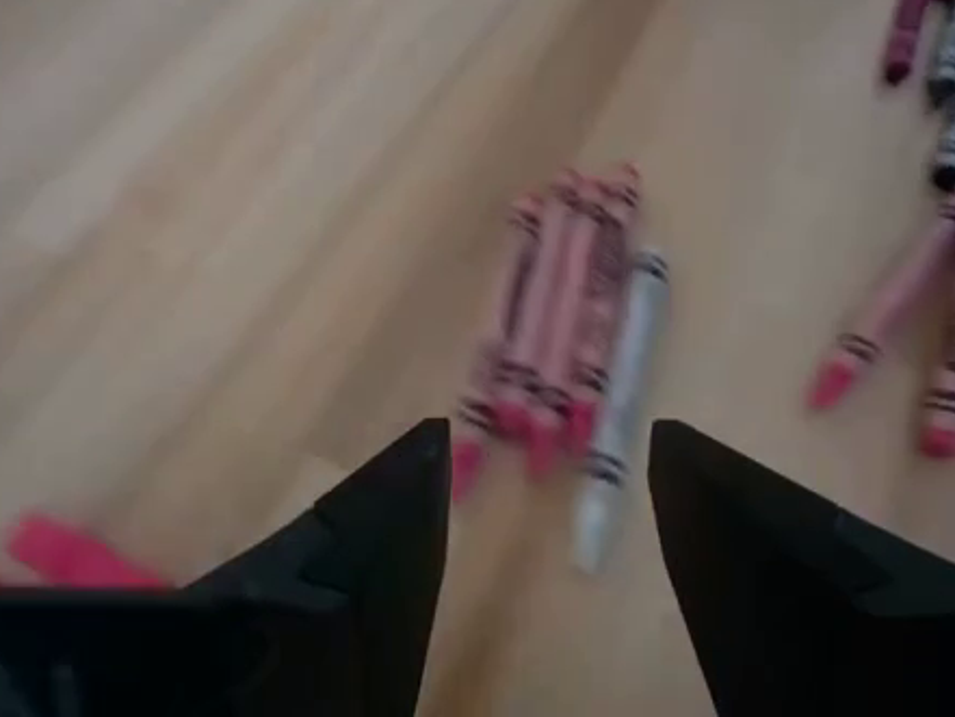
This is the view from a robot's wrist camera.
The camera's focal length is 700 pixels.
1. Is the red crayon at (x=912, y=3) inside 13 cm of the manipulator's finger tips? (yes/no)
no
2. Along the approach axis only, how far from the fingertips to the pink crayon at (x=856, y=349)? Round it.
8 cm
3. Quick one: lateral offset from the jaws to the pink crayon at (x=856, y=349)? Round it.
9 cm to the right
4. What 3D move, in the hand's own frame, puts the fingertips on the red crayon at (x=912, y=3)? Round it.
14 cm to the right, 8 cm up, 19 cm forward
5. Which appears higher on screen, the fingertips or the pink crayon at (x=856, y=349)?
the pink crayon at (x=856, y=349)
